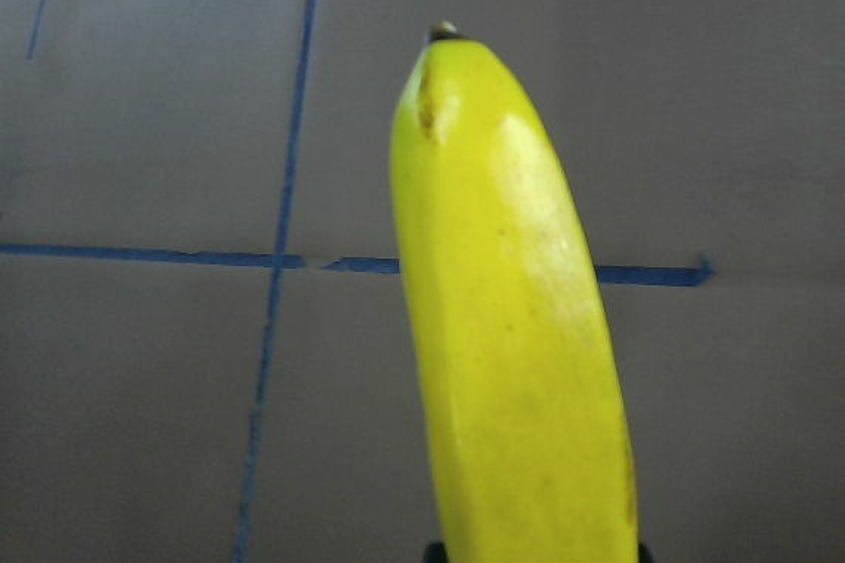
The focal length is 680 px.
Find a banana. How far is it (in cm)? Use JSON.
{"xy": [520, 387], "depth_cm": 11.5}
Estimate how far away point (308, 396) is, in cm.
47.5
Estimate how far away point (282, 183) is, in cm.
52.7
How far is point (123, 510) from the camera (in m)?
0.535
